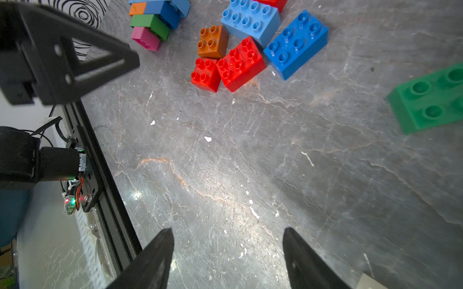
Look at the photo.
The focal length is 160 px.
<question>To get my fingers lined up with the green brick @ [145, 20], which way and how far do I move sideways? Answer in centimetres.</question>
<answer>13.3 cm left</answer>
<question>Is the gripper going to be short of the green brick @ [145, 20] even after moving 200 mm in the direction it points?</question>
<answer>yep</answer>
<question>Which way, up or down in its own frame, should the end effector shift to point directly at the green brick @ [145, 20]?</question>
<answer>up</answer>
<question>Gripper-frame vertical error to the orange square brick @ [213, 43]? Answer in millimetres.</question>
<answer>102 mm up</answer>
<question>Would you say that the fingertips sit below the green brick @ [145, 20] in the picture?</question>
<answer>yep</answer>
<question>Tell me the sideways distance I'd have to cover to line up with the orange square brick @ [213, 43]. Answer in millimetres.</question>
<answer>19 mm left</answer>
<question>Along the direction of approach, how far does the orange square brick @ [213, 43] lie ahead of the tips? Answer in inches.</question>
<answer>6.3 in</answer>
